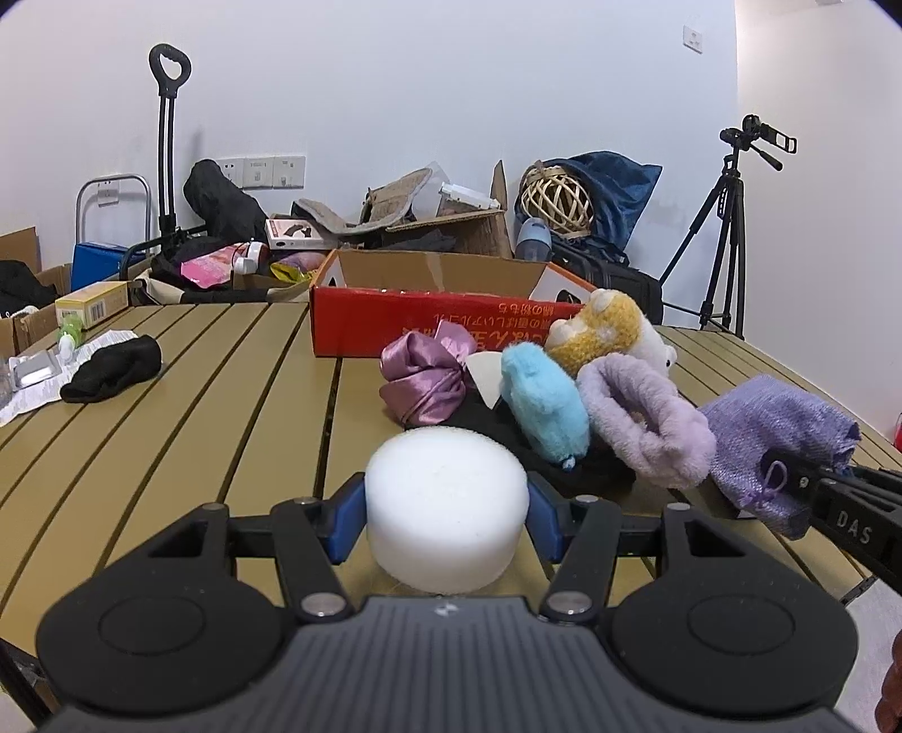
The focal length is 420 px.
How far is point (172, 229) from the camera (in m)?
0.766
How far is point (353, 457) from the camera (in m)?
0.272
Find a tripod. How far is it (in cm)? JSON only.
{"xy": [728, 191], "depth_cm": 89.0}
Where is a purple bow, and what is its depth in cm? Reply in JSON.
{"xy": [421, 367], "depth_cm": 29.8}
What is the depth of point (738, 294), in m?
0.887
